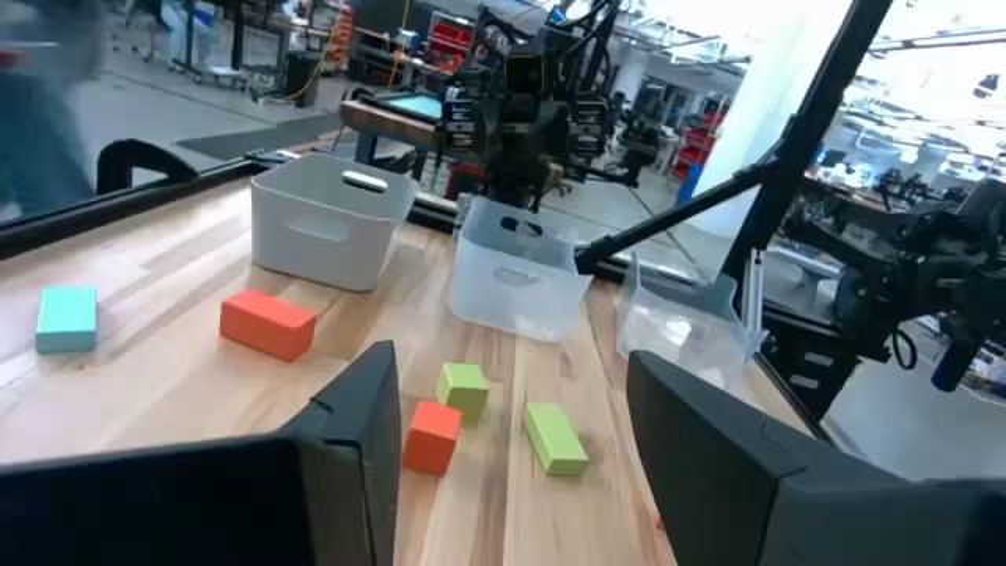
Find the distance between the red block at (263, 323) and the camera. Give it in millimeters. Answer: 371 millimeters
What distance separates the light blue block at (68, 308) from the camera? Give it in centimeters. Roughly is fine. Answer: 34 centimeters
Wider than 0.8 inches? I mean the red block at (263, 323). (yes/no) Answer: yes
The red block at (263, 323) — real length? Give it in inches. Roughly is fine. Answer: 3 inches
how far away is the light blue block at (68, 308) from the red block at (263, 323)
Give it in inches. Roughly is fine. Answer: 5 inches
